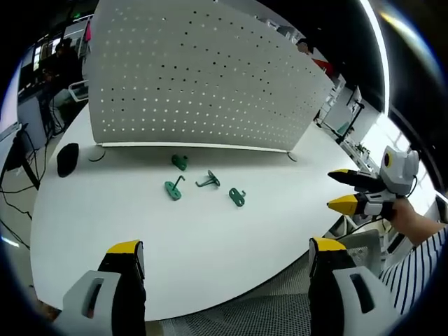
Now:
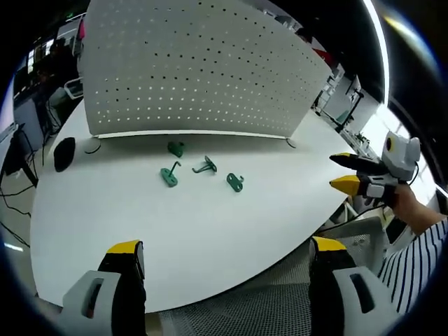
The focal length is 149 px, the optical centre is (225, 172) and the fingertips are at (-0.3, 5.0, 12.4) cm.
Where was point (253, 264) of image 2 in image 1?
[252, 277]
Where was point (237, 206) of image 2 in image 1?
[239, 221]
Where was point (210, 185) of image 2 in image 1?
[212, 199]
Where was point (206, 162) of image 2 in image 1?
[209, 176]
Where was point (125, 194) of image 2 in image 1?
[129, 205]
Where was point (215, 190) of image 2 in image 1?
[217, 204]
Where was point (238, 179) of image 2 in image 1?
[240, 194]
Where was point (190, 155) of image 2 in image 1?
[194, 169]
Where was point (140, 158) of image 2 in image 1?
[144, 169]
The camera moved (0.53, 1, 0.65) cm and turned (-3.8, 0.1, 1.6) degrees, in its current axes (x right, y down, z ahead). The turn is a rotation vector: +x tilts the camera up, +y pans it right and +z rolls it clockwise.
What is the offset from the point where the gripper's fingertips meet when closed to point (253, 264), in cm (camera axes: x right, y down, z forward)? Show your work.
Same point in image 1: (252, 277)
Lens distortion: too large to triangulate
Depth ≈ 21.8 cm
Right of the camera ≈ 4.8 cm
Down from the camera ≈ 16.0 cm
Offset = (right, down, depth) − fingertips = (4.8, 16.0, 21.8) − (-0.3, 5.0, 12.4) = (5.1, 11.0, 9.4) cm
Between the fingers? no
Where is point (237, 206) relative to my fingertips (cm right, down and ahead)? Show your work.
Same point in image 1: (239, 221)
Lens distortion: small
With the camera's turn undone = (239, 221) rotated by (3.8, -0.1, -1.6) degrees = (240, 210)
Shift in y = 210 − 206 = 4 px, too small to triangulate
Depth ≈ 29.1 cm
Right of the camera ≈ 2.5 cm
Down from the camera ≈ 6.9 cm
Offset = (right, down, depth) − fingertips = (2.5, 6.9, 29.1) − (-0.3, 5.0, 12.4) = (2.8, 1.9, 16.7) cm
Between the fingers? no
